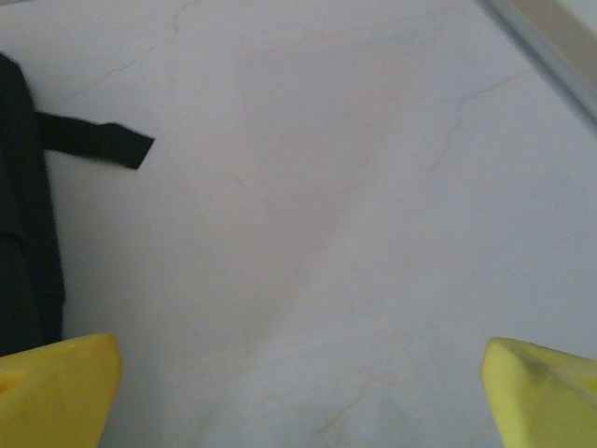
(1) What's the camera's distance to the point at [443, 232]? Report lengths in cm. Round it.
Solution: 19 cm.
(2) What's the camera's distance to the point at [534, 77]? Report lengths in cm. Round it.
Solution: 25 cm.
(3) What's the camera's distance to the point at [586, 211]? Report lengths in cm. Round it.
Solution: 20 cm.
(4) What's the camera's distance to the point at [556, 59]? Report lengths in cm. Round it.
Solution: 27 cm.
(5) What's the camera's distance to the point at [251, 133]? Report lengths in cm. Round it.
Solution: 23 cm.
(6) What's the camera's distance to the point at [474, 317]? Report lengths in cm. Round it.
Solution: 17 cm.
